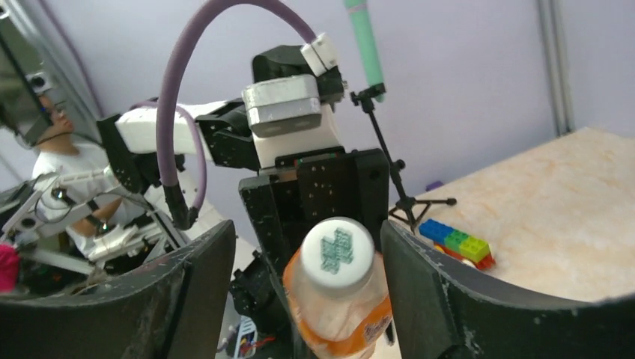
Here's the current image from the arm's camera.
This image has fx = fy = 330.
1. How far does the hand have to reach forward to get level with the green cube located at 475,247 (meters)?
0.168
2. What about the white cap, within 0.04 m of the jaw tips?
Yep
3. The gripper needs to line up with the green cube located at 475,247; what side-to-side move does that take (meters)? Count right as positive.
0.253
